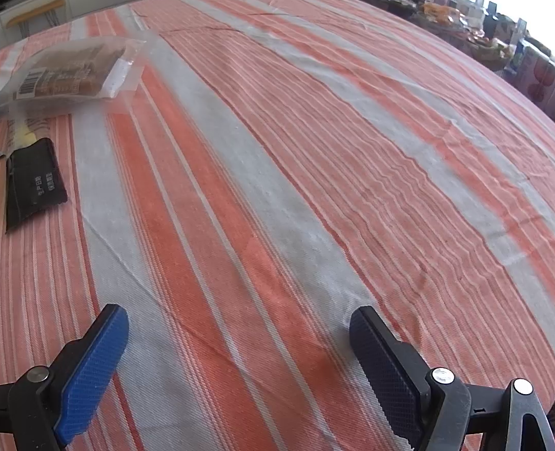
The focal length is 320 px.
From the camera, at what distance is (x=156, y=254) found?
13.2 cm

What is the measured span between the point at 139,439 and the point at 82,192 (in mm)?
130

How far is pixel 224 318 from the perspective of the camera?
0.119 m

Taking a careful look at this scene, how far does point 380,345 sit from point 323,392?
0.102 ft

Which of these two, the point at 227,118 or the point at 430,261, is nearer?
the point at 430,261

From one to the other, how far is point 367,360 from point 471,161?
175mm

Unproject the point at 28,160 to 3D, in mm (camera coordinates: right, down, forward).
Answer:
(-151, -41, 147)

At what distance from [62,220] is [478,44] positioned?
72.8 cm

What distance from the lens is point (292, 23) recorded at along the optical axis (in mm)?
340

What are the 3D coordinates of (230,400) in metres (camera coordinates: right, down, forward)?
(-0.015, 0.062, 0.099)

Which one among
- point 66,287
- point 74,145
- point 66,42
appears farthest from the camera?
point 66,42

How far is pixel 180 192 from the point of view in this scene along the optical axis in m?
0.155

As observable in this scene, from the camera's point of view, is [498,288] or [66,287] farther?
[498,288]

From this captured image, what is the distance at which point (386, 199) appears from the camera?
0.164 m

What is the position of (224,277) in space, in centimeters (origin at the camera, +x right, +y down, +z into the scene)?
(-2.2, 2.1, 12.9)

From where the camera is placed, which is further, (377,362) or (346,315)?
(346,315)

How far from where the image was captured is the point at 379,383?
8.8cm

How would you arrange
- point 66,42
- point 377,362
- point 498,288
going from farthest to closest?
1. point 66,42
2. point 498,288
3. point 377,362

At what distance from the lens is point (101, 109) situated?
20.0 cm

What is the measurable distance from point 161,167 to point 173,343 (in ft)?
0.325

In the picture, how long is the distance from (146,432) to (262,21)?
1.355 feet

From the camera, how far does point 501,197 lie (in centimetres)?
17.9

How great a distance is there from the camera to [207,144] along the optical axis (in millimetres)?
180
